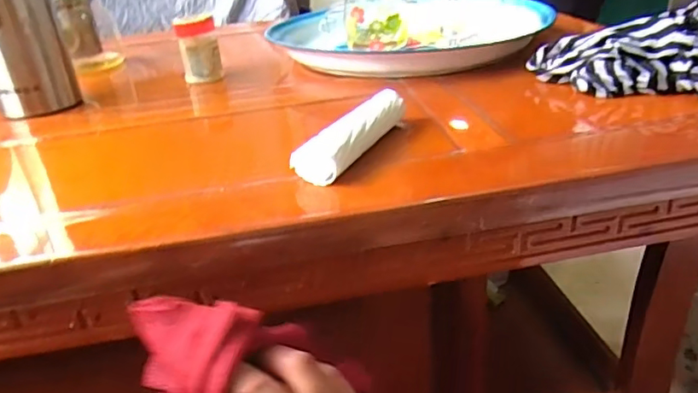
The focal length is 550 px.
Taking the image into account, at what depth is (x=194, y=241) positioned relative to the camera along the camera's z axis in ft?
1.076

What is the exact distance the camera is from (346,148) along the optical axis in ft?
1.256

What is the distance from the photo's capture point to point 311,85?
2.011 feet

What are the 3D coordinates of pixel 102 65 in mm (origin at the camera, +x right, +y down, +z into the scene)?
(-346, -184, 769)

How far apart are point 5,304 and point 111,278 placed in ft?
0.218

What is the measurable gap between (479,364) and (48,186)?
1.675ft

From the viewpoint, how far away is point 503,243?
39.1cm

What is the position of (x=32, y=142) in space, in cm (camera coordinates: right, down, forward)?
(-34.8, -6.0, 60.2)

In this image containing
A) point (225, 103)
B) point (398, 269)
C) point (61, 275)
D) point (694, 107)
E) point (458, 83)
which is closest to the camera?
point (61, 275)

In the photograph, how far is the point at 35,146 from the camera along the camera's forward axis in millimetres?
604

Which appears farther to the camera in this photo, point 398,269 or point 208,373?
point 398,269

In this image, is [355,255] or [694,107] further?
[694,107]

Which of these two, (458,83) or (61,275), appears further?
(458,83)

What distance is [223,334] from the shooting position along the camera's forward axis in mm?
294

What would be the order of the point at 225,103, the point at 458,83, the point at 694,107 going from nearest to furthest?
the point at 694,107, the point at 458,83, the point at 225,103

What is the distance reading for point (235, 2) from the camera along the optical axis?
4.132 ft

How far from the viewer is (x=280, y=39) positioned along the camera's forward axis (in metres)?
0.719

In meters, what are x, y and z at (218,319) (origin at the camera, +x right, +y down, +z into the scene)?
(-0.071, 0.067, 0.298)

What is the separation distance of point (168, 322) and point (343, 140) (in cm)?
16.6

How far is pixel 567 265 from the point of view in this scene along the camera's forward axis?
1.360 metres

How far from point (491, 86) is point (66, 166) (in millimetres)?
478

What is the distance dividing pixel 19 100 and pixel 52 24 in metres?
0.089

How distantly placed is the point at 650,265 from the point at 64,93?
644mm
